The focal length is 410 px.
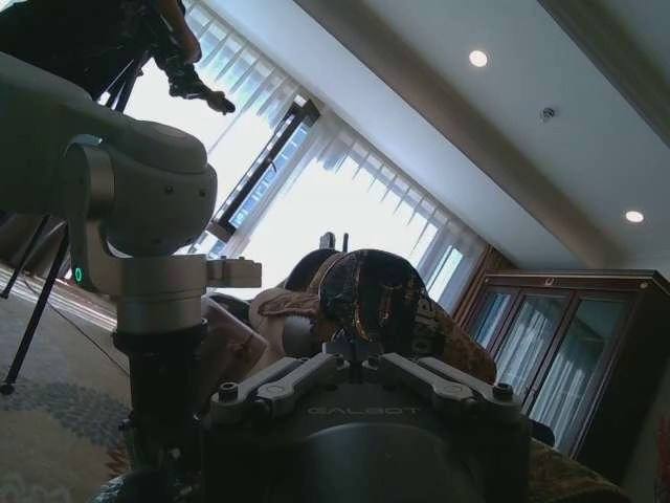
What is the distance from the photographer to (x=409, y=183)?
390.5cm

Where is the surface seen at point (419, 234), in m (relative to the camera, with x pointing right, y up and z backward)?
(0.856, 0.196, -3.924)

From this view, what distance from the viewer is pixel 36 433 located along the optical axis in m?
0.96

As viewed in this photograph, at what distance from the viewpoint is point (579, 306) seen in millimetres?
2867

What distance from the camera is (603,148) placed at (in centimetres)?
250.5

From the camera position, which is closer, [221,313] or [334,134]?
[221,313]

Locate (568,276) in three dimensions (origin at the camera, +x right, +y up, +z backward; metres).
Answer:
(1.795, -0.161, -3.050)

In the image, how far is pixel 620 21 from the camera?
1.94 meters

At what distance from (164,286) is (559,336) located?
312.7 centimetres

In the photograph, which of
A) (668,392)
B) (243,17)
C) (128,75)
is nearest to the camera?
(128,75)

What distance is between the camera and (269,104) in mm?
3462

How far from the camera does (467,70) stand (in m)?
2.59

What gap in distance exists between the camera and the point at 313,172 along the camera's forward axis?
358.7 cm

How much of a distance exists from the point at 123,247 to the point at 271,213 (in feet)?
10.47

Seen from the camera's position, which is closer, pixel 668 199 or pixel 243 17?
pixel 668 199

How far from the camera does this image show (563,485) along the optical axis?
1.19 m

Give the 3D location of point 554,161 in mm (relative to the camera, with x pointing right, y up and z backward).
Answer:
(1571, 649, -2842)

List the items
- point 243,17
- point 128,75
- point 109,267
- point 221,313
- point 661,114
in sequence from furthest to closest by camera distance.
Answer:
point 243,17, point 661,114, point 221,313, point 128,75, point 109,267

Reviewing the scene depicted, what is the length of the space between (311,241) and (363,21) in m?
1.71

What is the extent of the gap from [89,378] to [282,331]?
2.677 ft

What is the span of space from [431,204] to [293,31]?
1990 millimetres

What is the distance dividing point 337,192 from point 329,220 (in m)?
0.27

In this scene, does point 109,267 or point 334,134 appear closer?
point 109,267
